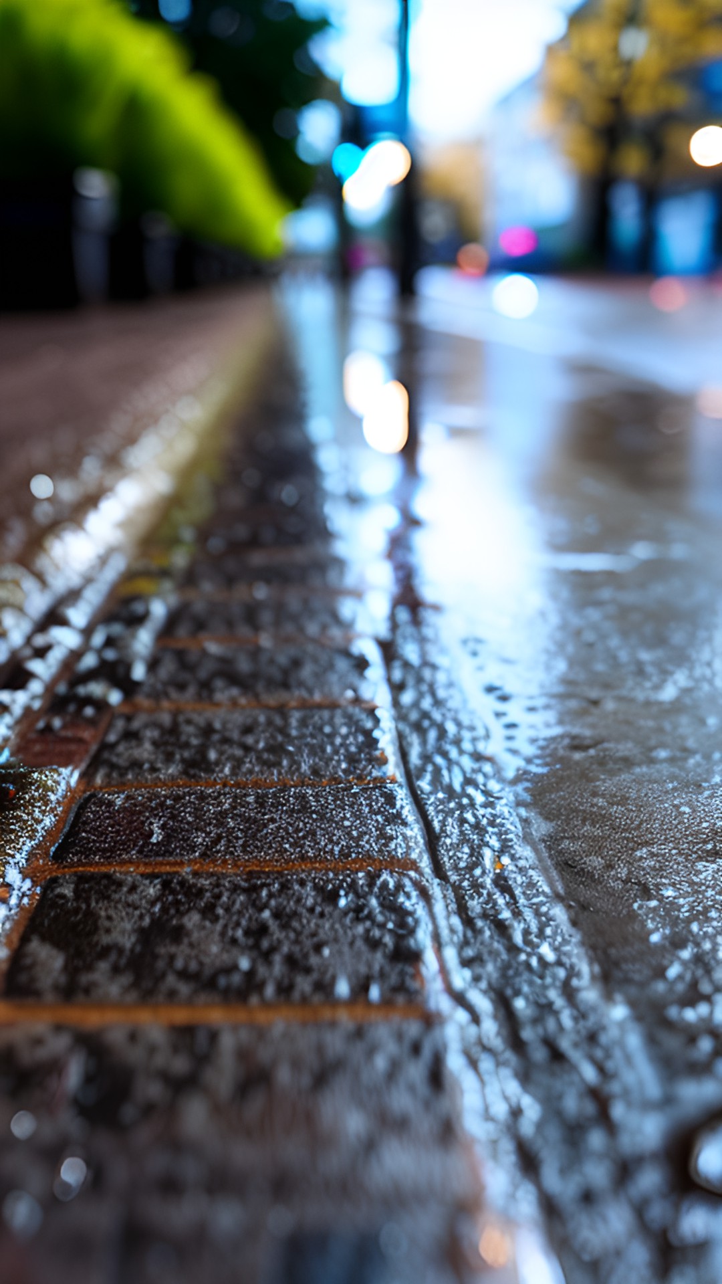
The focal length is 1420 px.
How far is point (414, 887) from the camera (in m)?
0.791
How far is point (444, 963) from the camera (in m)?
0.762
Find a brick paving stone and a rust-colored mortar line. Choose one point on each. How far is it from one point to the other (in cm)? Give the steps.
Brick paving stone: pixel (243, 826), depth ≈ 82.1 cm
Rust-colored mortar line: pixel (231, 868), depth ≈ 80.0 cm
Gap across the image ≈ 2.2 cm
Depth gap = 82.1 − 80.0 = 2.1 cm
Total distance = √(gap across the image² + depth gap²) = √(2.2² + 2.1²) = 3.0 cm
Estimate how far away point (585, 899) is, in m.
0.785
